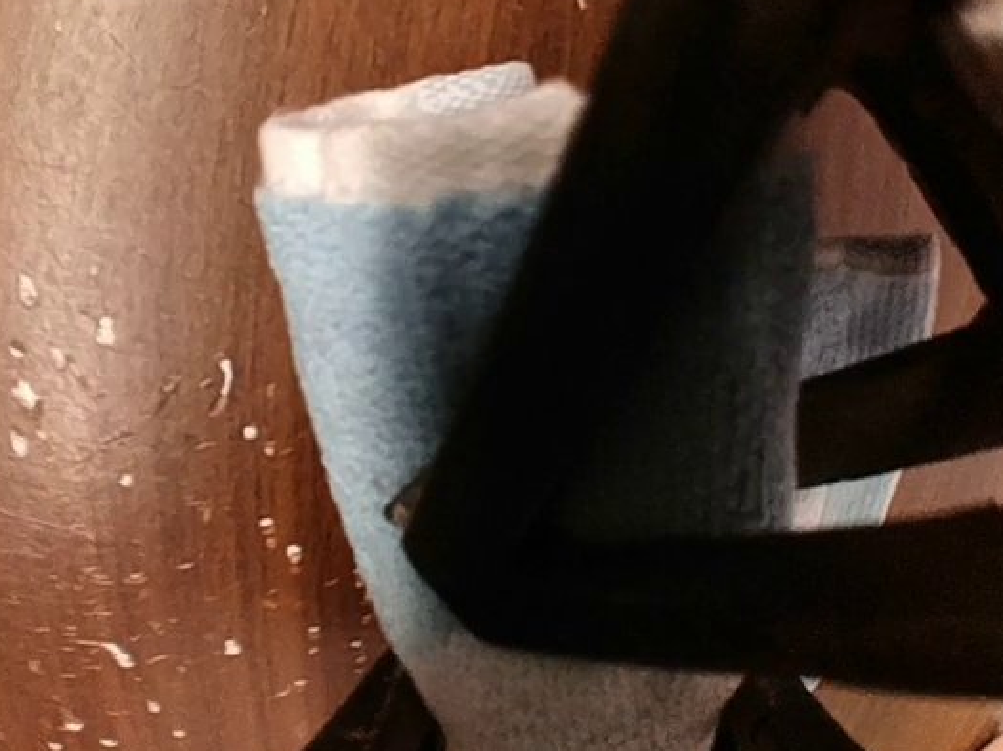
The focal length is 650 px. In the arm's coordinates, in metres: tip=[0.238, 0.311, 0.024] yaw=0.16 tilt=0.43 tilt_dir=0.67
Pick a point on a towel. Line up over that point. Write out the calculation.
Towel: at (398, 195)
Spot straight below the gripper: (543, 604)
Error right in the picture ≈ -0.022 m
Error up in the picture ≈ 0.070 m
Picture right, in the arm's axes = (cos(yaw), sin(yaw)) = (cos(0.16), sin(0.16)) = (0.987, 0.159)
Picture up, in the arm's axes = (-sin(yaw), cos(yaw)) = (-0.159, 0.987)
Move = error right * picture right + error up * picture up = -0.022 * (0.987, 0.159) + 0.070 * (-0.159, 0.987) = (-0.033, 0.066) m
Target = tip + move = (0.238, 0.311) + (-0.033, 0.066) = (0.205, 0.377) m
Distance to move = sqrt((-0.033)^2 + 0.066^2) = 0.074 m
Lined up already (within 0.02 m)? 0.074 >= 0.02, so no
